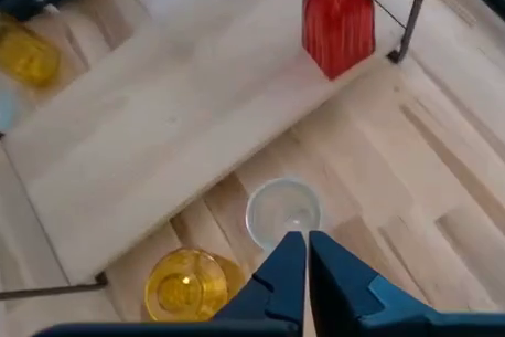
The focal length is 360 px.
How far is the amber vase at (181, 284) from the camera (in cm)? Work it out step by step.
True size ≈ 6.3 cm
Opposite edges: (146, 284), (227, 284)
Size in the image = 227 − 146 = 81 px
Distance from the camera = focal length × true size ÷ size in the image = 360 × 6.3 ÷ 81 = 28.0 cm
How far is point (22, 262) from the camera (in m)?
0.412
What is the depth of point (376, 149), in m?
0.365
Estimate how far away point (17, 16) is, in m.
0.487
